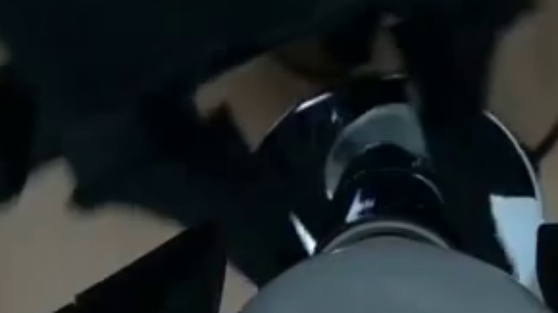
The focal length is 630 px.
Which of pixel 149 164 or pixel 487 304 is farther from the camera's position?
pixel 149 164

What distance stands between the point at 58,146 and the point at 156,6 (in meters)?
0.073

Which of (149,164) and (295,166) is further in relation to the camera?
(295,166)

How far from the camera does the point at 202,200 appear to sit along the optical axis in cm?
14.6

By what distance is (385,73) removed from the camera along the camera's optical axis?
8.13 inches

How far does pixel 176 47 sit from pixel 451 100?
3.11 inches

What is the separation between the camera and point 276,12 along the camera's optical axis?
0.257ft

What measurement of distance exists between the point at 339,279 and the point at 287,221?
0.282 feet

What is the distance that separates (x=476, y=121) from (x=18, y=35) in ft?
0.335

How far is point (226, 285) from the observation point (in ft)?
0.763

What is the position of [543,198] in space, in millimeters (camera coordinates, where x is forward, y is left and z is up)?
(204, -89, -14)

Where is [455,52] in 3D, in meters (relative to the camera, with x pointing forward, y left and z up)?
(0.133, -0.038, 0.023)

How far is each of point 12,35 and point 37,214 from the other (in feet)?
0.570

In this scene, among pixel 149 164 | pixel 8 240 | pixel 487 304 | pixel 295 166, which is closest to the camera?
pixel 487 304

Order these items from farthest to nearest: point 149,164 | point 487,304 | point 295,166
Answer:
1. point 295,166
2. point 149,164
3. point 487,304

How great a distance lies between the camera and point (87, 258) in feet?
0.783

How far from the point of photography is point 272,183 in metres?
0.173

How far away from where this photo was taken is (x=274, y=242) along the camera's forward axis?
0.156 m

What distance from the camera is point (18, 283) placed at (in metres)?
0.245

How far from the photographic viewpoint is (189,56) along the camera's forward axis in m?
0.081

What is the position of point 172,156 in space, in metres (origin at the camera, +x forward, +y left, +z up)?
(0.136, 0.023, 0.000)

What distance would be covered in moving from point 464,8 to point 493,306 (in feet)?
0.239
